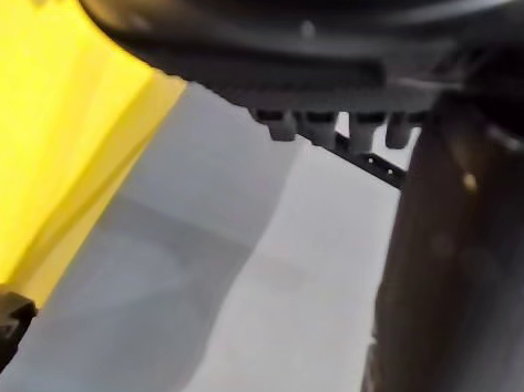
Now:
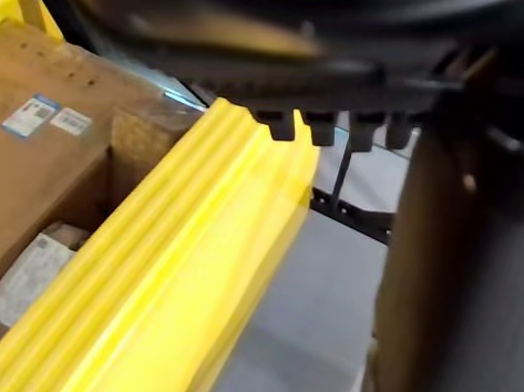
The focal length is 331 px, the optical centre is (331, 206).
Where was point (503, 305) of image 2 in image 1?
on the gripper
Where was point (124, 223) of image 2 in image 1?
out of view
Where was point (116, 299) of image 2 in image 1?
out of view
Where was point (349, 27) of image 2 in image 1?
on the gripper
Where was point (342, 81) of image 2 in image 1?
on the gripper
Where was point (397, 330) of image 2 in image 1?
on the gripper
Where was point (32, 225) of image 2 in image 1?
out of view
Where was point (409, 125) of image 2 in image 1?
on the gripper
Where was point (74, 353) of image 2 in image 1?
out of view
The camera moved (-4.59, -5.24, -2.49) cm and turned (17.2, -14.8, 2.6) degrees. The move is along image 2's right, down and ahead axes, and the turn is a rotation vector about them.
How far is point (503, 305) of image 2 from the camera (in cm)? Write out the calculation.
Same point in image 1: it moves with the camera, so can't triangulate
Estimated depth ≈ 4.8 cm
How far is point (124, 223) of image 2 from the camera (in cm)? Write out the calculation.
Same point in image 1: out of view, so can't triangulate
Estimated depth ≈ 21.3 cm
